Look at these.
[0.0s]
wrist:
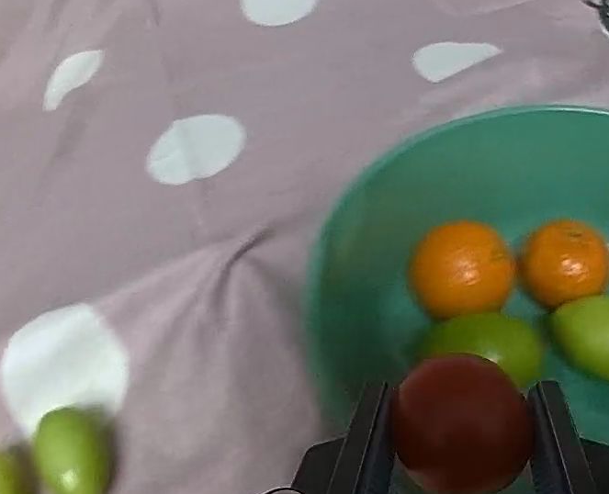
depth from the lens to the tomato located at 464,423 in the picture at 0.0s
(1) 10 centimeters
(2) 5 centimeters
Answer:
1
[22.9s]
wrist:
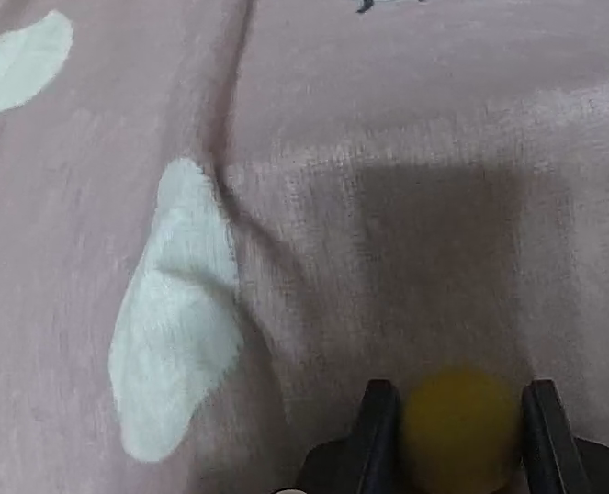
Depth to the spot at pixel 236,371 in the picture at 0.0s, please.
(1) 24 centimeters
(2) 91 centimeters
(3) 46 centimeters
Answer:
1
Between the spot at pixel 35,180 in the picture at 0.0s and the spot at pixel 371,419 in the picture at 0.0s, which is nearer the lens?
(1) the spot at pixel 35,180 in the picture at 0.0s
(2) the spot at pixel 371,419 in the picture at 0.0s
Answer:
2
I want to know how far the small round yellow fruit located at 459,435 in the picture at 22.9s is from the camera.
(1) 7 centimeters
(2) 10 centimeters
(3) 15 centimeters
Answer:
2
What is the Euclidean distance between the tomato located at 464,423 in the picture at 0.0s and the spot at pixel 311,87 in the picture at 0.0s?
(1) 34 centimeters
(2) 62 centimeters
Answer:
1
